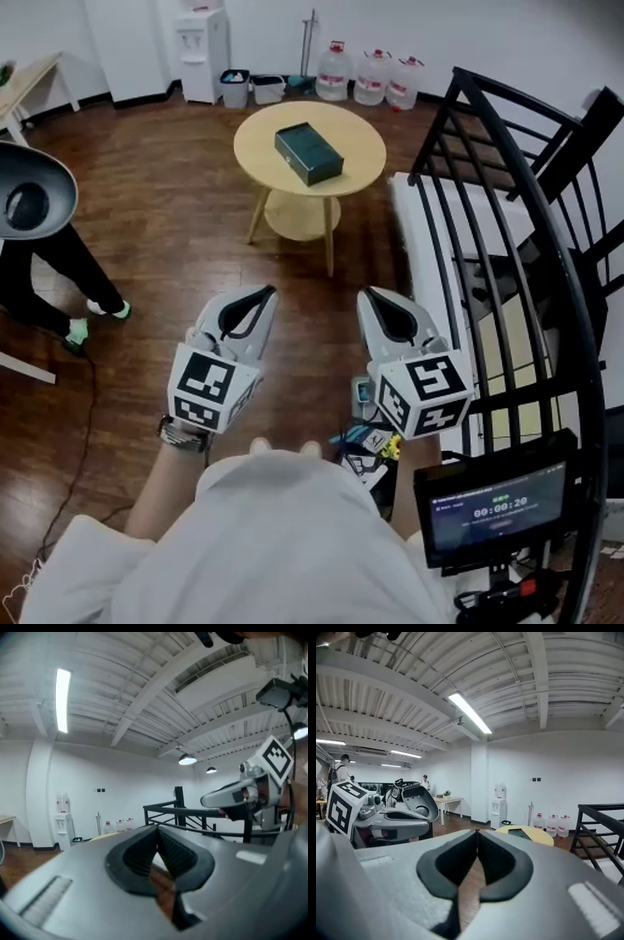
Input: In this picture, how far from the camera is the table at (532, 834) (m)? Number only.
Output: 0.68
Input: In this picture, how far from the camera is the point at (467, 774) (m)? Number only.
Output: 3.03
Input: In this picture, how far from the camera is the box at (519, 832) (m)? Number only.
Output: 0.74
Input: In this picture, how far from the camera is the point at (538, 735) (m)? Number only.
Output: 1.76
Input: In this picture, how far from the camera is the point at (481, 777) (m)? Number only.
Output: 2.52
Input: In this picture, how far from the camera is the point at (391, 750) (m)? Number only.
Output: 3.19
